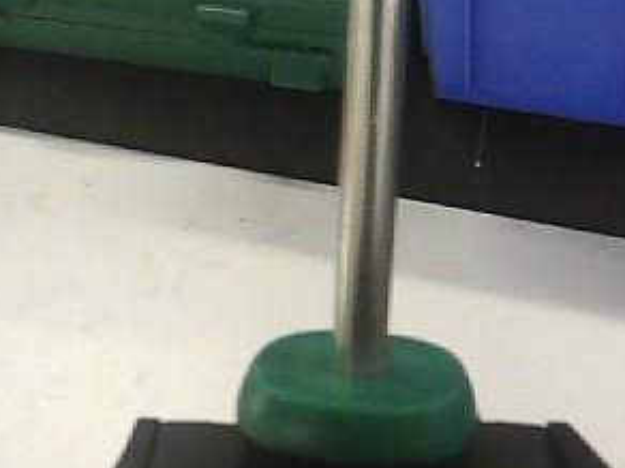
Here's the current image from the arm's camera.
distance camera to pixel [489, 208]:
66.7 centimetres.
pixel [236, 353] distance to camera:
61.3 centimetres.
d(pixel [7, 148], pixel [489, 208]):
34.0 centimetres.
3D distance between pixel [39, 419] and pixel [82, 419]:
2.4 centimetres.
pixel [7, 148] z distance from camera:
75.7 centimetres.
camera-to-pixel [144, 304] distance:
64.4 centimetres.
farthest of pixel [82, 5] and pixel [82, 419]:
Pixel [82, 5].
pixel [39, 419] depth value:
59.3 centimetres.
